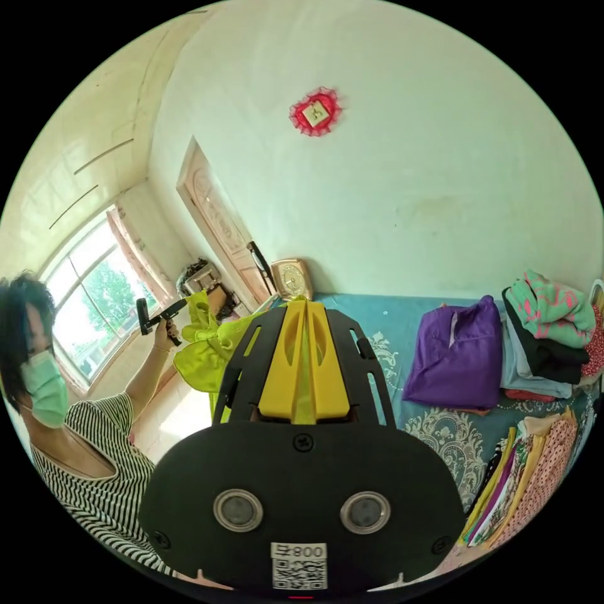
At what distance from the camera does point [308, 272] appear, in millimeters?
I'd say 1503 millimeters.
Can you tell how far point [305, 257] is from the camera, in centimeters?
Depth: 141.8 centimeters.
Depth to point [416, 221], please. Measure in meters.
Approximately 0.729 meters.
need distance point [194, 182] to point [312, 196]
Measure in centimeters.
I'd say 192.5 centimeters.
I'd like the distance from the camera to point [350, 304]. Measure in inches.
It's roughly 50.2 inches from the lens.
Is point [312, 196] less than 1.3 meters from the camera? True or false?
true
